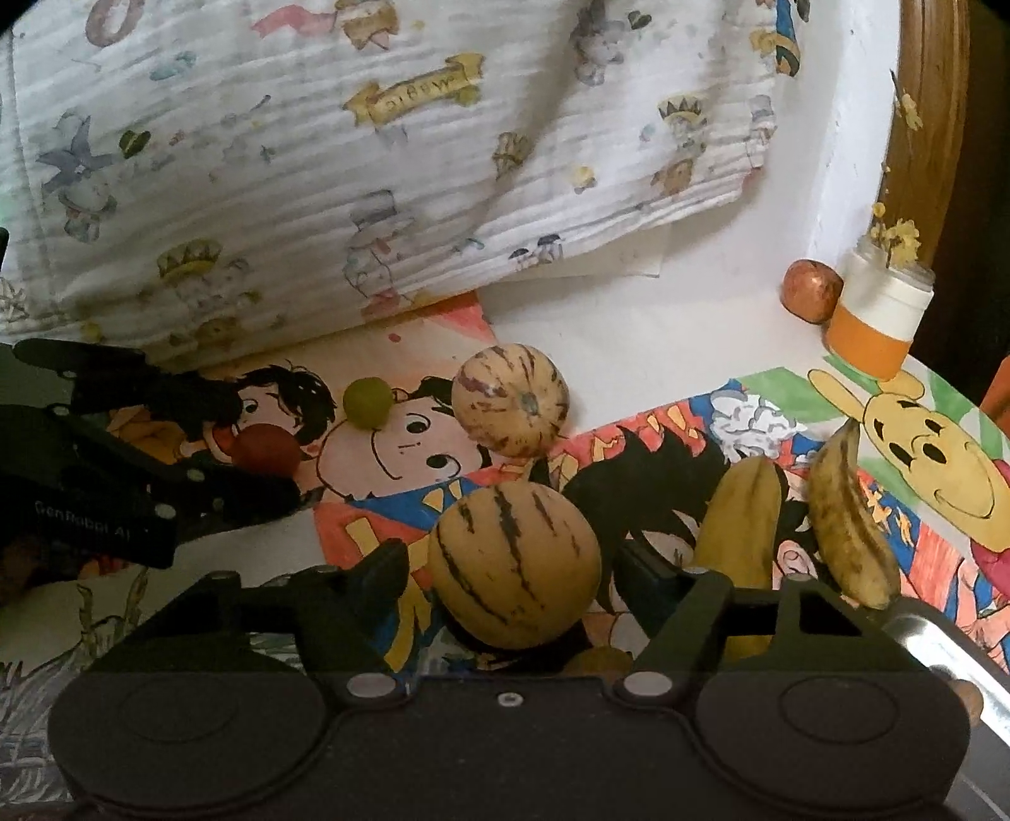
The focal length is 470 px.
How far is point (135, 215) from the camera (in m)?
0.160
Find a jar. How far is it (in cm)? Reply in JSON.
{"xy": [882, 303], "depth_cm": 27.5}
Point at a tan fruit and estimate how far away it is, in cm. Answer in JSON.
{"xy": [857, 554], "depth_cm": 15.4}
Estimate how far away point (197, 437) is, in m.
0.216
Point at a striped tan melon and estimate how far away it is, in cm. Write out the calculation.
Position in the image: (513, 554)
Endpoints: (463, 497), (567, 628)
Apparent size = √((567 - 463)² + (628 - 497)²) = 167 px
Real size ≈ 4.9 cm
Distance = focal length · real size / apparent size = 470 · 4.9 / 167 = 13.8 cm
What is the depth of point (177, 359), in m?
0.222
